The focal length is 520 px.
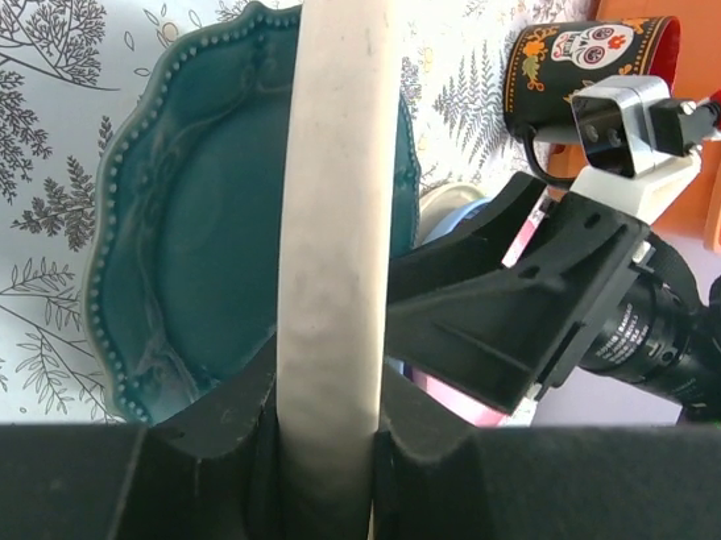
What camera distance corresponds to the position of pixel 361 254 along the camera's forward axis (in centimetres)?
7.2

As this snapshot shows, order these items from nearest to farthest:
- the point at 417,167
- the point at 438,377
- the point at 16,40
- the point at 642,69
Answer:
the point at 16,40 < the point at 438,377 < the point at 417,167 < the point at 642,69

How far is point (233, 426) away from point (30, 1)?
173 mm

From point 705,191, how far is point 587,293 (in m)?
0.357

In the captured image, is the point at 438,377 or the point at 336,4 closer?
the point at 336,4

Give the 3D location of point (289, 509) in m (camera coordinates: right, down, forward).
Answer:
(-0.012, 0.040, 0.085)

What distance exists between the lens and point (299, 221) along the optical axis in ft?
0.247

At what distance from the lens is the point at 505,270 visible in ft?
0.760

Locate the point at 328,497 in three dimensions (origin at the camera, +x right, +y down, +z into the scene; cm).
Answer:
(-0.5, 3.6, 8.1)

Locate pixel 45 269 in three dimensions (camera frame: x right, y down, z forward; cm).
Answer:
(-12.2, 0.0, 19.1)

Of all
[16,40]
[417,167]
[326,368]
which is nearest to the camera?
[326,368]

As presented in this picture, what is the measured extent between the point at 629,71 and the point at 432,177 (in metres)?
0.165

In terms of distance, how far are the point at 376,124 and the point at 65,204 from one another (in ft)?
0.540

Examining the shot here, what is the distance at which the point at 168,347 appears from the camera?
0.637 ft

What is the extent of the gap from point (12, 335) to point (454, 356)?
182 millimetres

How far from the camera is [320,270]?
0.241 feet

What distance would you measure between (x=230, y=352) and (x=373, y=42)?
172 millimetres

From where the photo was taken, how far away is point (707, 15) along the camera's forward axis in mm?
490

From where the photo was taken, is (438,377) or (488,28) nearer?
(438,377)

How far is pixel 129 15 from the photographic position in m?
0.195

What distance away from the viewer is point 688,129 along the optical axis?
22.6cm

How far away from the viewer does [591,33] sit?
1.383ft

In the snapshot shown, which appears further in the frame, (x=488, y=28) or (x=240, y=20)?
(x=488, y=28)
